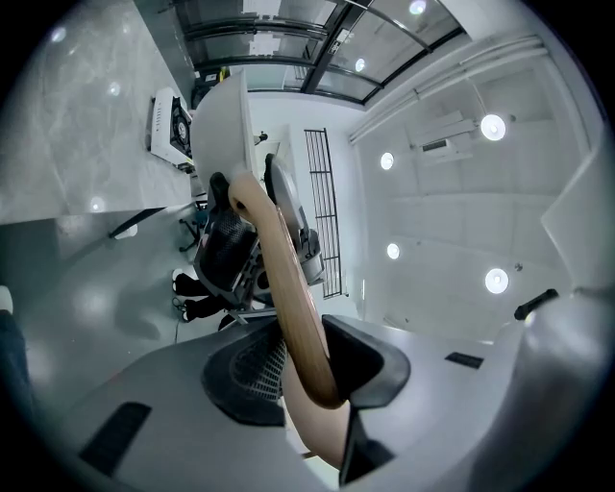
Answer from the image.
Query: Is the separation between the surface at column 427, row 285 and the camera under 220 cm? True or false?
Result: false
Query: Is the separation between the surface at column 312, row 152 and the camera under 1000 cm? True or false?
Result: true
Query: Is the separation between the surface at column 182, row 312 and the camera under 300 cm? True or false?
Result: true
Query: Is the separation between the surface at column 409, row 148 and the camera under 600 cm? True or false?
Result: true
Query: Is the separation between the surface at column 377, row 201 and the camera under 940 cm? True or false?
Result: true
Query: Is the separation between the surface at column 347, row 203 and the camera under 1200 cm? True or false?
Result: true
